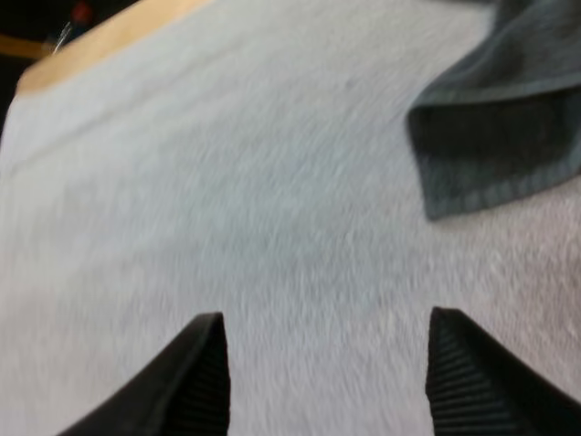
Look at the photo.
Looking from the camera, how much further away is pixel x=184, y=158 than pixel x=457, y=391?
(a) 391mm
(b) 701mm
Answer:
a
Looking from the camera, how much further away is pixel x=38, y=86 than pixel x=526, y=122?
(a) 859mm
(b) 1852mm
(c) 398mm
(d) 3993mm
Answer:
c
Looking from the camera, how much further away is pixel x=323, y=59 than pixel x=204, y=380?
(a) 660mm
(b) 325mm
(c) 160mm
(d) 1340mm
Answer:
b
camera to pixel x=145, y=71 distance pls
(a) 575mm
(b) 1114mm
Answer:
a
